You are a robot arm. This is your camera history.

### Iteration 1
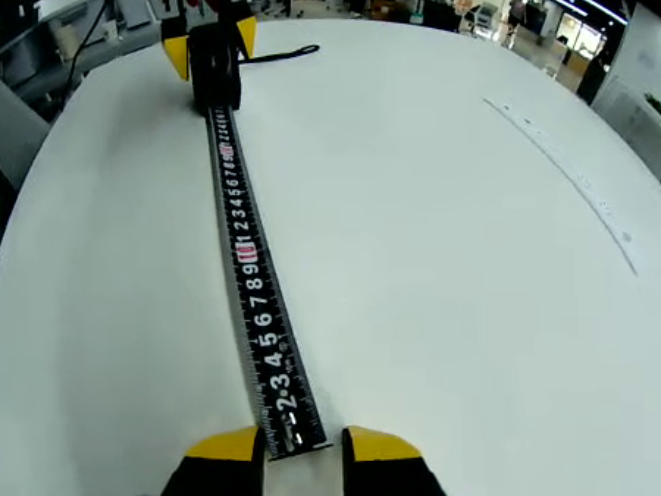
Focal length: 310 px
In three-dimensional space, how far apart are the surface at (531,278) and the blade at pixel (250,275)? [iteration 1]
Around 7.2 in.

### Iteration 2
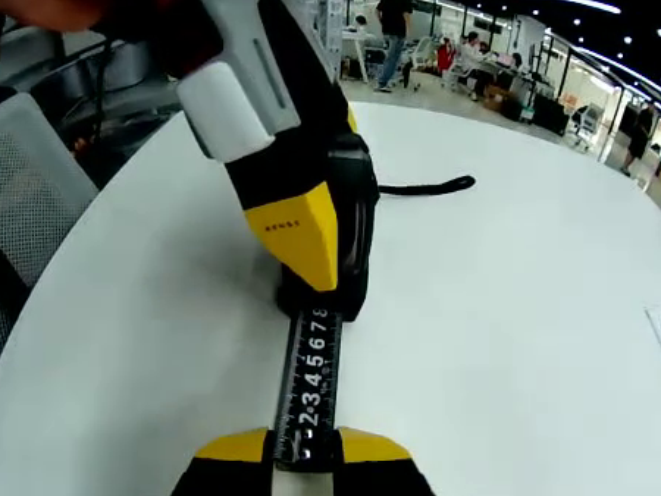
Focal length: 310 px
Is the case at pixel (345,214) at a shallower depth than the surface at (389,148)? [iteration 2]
yes
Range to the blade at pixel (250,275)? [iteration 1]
About 6.0 in.
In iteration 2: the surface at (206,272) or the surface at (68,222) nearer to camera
The surface at (206,272) is nearer the lens.
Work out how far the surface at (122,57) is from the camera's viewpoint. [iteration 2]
Around 34.5 in.
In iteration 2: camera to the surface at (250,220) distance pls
4.3 in or so.
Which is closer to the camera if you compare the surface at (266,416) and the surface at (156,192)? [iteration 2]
Pretty sure it's the surface at (266,416).
